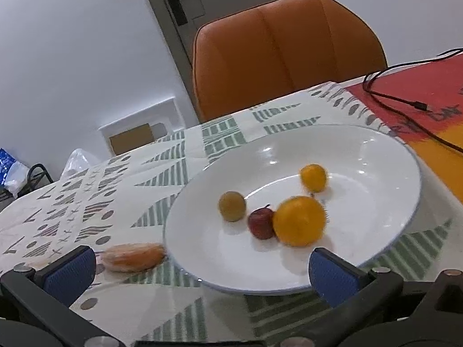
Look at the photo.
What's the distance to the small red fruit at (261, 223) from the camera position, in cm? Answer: 25.2 centimetres.
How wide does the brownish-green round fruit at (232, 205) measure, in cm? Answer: 2.5 centimetres.
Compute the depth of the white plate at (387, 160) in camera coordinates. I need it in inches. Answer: 9.5 inches.
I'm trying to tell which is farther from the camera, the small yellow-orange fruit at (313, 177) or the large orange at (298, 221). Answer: The small yellow-orange fruit.
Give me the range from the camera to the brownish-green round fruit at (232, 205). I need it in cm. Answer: 28.7 centimetres.
